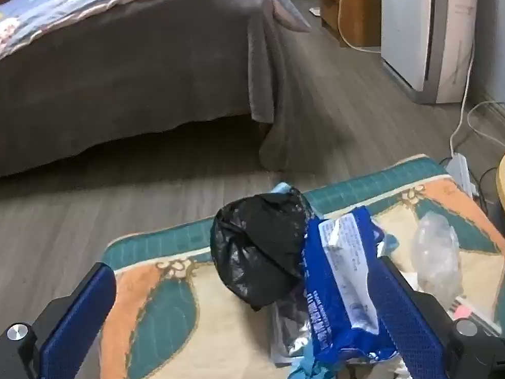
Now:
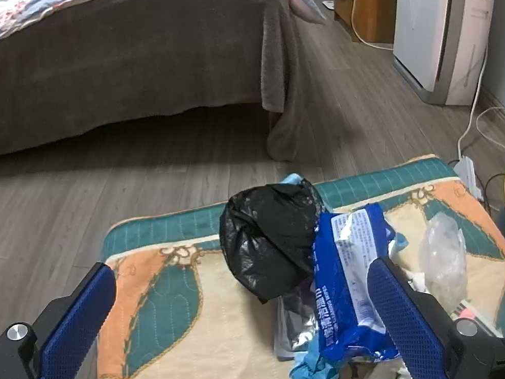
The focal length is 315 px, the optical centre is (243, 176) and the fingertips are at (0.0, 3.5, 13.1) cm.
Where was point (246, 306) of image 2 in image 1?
[242, 315]
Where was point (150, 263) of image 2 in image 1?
[147, 278]
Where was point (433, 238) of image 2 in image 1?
[424, 237]
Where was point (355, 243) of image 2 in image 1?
[343, 247]
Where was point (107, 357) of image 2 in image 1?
[110, 371]
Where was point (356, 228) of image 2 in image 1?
[343, 232]
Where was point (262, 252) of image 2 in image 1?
[252, 261]
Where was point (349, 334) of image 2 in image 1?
[342, 337]
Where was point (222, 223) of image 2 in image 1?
[212, 235]
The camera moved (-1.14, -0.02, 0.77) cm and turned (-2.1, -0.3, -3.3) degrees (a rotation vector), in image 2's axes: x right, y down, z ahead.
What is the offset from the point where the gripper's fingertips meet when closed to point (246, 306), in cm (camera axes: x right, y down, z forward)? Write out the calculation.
Same point in image 1: (242, 315)
Lens distortion: too large to triangulate
Depth by eye ≈ 31.5 cm
Right of the camera ≈ 0.4 cm
Down from the camera ≈ 13.9 cm
Offset = (right, down, depth) − fingertips = (0.4, 13.9, 31.5) − (0.0, 3.5, 13.1) = (0.4, 10.4, 18.4) cm
Would the fingertips close on that exact spot? no
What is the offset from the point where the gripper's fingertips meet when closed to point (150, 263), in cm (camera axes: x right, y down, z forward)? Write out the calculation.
Same point in image 1: (147, 278)
Lens distortion: small
Corrected for the turn = (147, 278) rotated by (2.1, 0.3, 3.3) degrees = (145, 260)
Disparity in x = 145 − 150 = -5 px, too small to triangulate
Depth by eye ≈ 35.3 cm
Right of the camera ≈ -11.0 cm
Down from the camera ≈ 10.4 cm
Offset = (right, down, depth) − fingertips = (-11.0, 10.4, 35.3) − (0.0, 3.5, 13.1) = (-11.0, 6.9, 22.2) cm
Would the fingertips close on that exact spot? no
